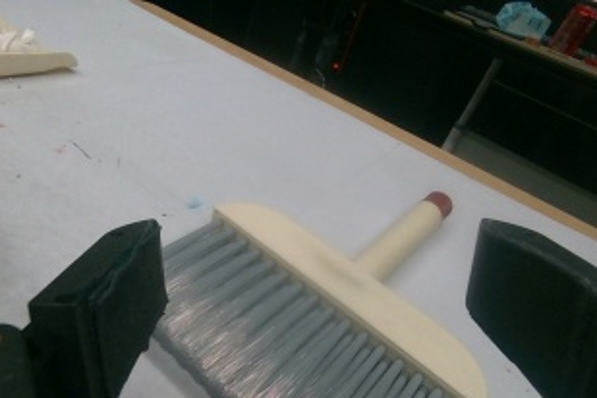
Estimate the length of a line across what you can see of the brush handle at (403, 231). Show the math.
True size ~ 2.1 cm
Edge pixels: (395, 223), (418, 246)
Size in pixels = sqrt((418 - 395)**2 + (246 - 223)**2) = 33 px
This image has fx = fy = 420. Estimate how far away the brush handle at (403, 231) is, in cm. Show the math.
Distance from the camera = focal length * true size / size in pixels = 420 * 2.1 / 33 = 26.7 cm
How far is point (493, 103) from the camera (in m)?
1.559
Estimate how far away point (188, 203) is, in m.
0.261
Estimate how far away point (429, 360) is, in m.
0.180
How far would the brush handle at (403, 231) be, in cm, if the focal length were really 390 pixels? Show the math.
Distance from the camera = focal length * true size / size in pixels = 390 * 2.1 / 33 = 24.8 cm
